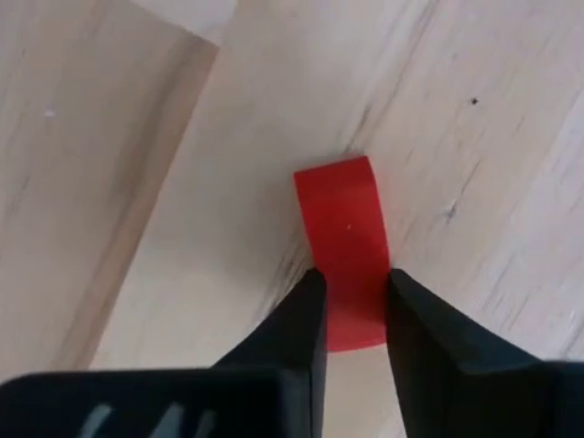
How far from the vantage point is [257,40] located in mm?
84

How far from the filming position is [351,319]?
9.7cm

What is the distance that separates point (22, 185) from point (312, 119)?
68 millimetres

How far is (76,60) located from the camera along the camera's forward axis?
0.287 ft

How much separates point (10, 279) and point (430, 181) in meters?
0.10

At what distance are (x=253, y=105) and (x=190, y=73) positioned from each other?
0.01m

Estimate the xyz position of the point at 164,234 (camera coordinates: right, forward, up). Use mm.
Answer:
(-30, 96, -4)

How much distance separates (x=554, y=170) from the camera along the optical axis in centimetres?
8.7

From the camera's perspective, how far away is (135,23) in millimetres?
85

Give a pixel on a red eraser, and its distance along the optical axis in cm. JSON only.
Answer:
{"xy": [342, 219], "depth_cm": 9.0}

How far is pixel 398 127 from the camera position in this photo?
0.09m

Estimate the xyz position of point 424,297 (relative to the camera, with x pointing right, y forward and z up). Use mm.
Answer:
(29, 84, -17)

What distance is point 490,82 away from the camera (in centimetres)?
8.4

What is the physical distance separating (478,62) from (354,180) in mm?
37

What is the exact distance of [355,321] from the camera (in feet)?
0.32
